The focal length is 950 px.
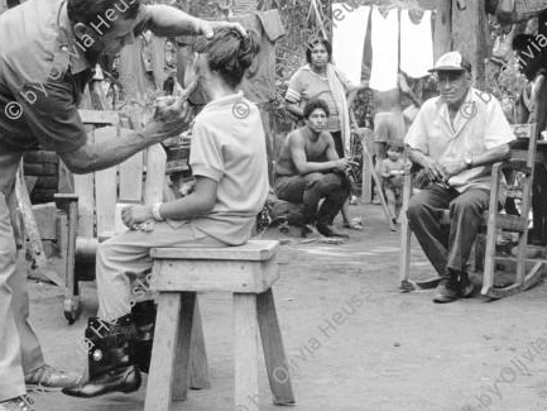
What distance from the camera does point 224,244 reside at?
402 centimetres

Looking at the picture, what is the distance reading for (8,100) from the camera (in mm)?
3891

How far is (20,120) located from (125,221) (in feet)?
1.95

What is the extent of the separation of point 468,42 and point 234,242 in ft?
15.8

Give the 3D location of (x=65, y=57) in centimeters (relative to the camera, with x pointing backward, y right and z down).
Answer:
(-374, -81, -58)

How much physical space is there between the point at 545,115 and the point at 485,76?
1541 millimetres

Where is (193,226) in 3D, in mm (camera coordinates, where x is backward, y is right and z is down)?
(-4007, -334, 90)

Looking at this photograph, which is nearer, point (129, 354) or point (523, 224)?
point (129, 354)

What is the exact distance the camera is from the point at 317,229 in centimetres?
1036

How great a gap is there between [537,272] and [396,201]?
4.51m

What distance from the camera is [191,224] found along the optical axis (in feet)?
13.2

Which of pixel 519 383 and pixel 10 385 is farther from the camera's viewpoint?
pixel 519 383

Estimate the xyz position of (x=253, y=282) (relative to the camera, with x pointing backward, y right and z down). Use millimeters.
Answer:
(-3843, -81, 312)

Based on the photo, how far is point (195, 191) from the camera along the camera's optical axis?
4.00m

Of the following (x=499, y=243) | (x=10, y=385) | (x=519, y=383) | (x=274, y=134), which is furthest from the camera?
(x=274, y=134)

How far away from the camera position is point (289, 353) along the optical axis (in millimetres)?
5238

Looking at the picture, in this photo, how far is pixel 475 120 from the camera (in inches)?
277

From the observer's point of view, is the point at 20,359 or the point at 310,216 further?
the point at 310,216

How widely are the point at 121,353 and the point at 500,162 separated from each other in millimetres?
3840

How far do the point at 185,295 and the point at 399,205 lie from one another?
849 centimetres

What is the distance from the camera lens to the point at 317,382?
464cm

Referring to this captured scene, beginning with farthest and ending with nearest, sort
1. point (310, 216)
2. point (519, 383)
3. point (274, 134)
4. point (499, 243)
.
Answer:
1. point (274, 134)
2. point (310, 216)
3. point (499, 243)
4. point (519, 383)

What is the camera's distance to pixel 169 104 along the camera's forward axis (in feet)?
12.5
